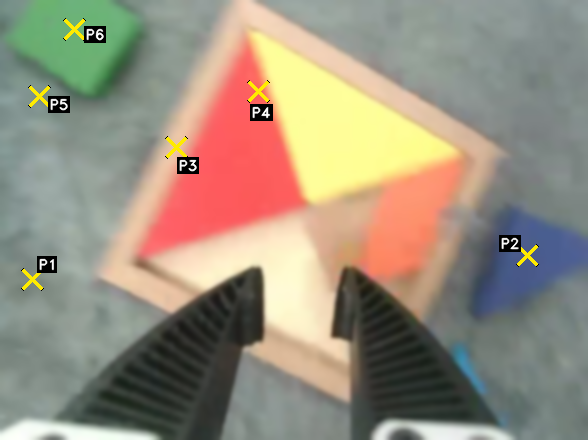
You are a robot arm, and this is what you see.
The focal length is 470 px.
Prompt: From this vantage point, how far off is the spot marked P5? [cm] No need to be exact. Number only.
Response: 19

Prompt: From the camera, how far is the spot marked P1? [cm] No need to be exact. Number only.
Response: 19

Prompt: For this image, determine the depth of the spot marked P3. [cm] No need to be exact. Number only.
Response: 19

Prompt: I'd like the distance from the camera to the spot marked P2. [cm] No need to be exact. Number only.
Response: 21

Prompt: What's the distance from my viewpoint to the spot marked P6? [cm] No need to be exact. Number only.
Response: 19

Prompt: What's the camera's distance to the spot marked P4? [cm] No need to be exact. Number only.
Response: 20

